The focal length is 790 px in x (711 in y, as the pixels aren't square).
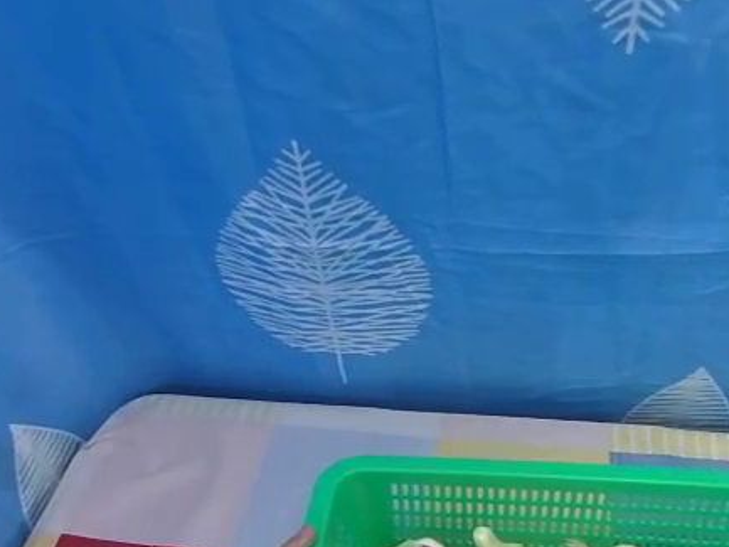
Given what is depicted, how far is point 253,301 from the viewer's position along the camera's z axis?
64.8cm

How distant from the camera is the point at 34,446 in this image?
0.651 metres

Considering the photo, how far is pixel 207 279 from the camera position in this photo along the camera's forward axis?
2.129 feet

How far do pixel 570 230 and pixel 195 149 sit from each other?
0.842 ft

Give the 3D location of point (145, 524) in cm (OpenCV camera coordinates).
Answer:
(-17.7, 22.4, 61.6)

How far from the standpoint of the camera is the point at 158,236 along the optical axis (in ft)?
2.031

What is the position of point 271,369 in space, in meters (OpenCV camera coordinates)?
(-0.083, 0.095, 0.704)

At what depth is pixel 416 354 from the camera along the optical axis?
2.193 ft

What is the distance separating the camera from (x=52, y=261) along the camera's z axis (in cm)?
62.8

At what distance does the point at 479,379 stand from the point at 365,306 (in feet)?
0.440

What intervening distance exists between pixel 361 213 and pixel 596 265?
0.172 meters

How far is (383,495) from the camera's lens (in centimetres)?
53.4

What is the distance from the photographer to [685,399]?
0.657 meters

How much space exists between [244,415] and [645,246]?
1.254 ft

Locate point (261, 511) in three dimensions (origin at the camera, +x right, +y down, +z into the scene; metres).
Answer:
(-0.086, 0.217, 0.629)

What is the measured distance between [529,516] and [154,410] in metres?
0.365

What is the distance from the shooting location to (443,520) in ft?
1.783
